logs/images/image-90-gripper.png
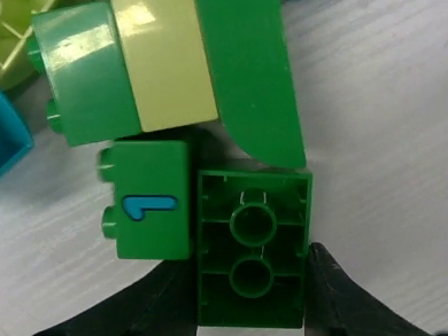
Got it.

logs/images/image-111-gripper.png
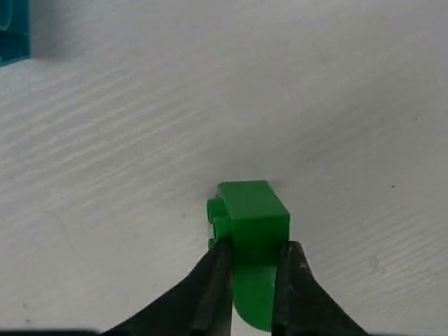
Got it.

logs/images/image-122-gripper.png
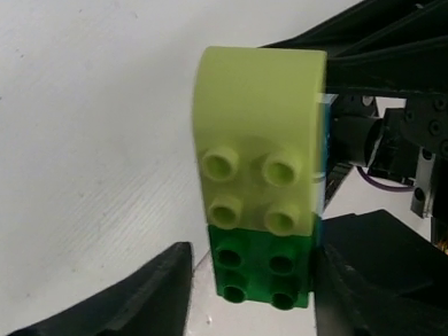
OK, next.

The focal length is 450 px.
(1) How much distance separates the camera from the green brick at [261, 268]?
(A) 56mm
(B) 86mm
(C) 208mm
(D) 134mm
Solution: (D)
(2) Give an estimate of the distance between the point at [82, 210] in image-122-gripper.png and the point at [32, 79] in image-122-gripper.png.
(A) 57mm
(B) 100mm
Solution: (B)
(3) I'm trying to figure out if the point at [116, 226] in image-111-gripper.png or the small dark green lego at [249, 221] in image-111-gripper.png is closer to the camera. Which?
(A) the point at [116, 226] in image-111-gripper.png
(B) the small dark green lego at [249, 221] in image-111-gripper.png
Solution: (B)
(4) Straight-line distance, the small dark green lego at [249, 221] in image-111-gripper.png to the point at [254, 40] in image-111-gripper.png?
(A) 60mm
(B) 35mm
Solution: (A)
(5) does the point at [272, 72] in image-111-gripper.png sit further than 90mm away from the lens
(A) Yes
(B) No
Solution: (A)
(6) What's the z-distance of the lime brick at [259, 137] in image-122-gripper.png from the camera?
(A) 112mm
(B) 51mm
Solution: (A)
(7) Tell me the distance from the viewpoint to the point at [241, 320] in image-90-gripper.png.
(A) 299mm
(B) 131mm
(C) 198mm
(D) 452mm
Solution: (B)
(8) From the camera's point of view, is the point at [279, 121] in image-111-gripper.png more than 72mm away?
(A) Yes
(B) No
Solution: (A)
